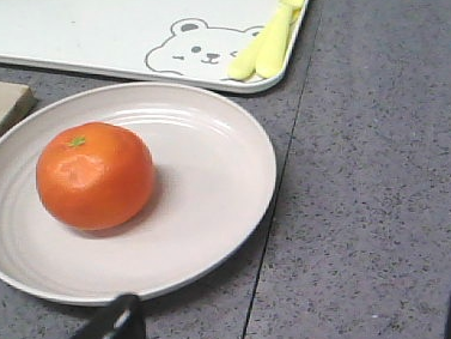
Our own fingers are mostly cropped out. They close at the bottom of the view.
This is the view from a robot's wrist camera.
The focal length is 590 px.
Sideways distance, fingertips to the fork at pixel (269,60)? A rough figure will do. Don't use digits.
One inch to the left
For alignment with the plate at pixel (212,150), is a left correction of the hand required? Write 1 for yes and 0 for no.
1
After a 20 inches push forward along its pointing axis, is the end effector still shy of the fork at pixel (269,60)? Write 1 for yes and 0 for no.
0
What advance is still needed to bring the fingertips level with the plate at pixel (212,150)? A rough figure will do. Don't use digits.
Thirteen inches
